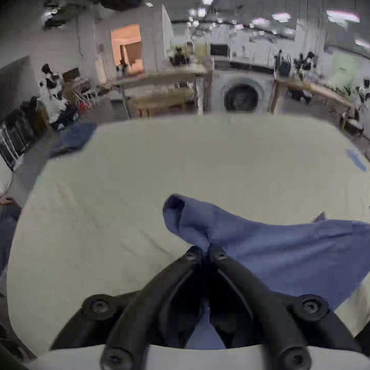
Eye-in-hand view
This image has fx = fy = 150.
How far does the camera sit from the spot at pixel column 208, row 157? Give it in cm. That's 51.7 centimetres.
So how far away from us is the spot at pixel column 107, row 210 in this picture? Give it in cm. I'd estimate 39.5 centimetres.
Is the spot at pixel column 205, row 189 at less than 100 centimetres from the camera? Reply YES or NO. YES
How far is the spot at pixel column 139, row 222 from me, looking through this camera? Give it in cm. It's about 36.9 centimetres away.
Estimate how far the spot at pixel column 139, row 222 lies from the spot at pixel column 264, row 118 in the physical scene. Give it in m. Close to 0.833 metres.
